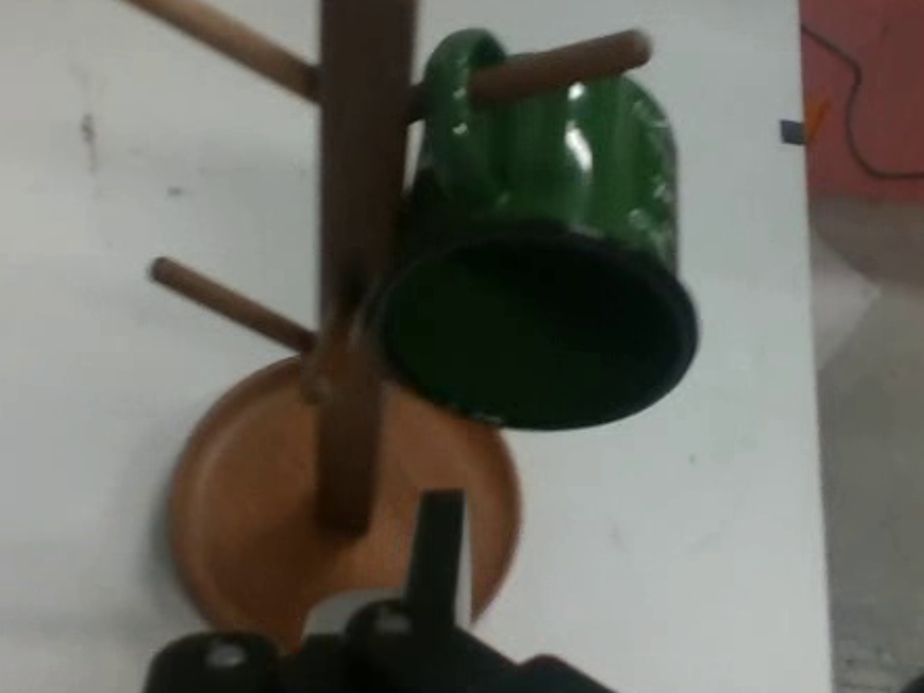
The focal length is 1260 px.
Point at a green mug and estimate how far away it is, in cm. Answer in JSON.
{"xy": [530, 307], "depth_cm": 38.8}
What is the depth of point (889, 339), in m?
1.32
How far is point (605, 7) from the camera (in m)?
0.74
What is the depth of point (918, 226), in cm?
141.1
